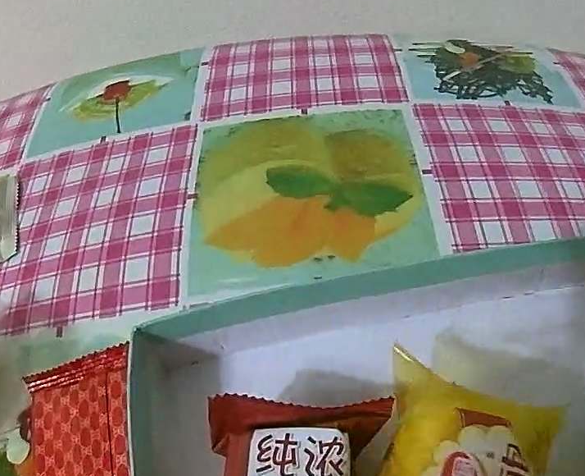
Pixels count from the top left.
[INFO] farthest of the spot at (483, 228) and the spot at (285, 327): spot at (483, 228)
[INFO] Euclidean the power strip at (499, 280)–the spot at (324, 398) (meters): not in this picture
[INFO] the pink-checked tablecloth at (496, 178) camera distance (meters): 0.24
